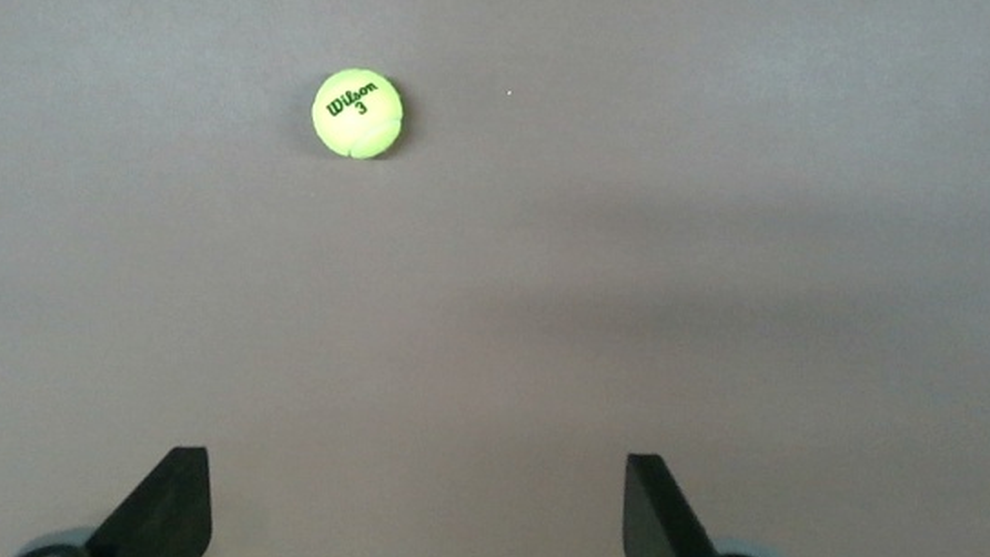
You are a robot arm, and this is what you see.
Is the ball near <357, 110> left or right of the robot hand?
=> Left for the ball near <357, 110>.
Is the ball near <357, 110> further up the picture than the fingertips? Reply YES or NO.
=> YES.
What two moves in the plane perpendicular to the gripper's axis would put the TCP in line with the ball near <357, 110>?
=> You'd move 6.9cm to the left and 11.7cm up.
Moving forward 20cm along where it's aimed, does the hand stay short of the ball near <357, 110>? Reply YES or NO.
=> YES
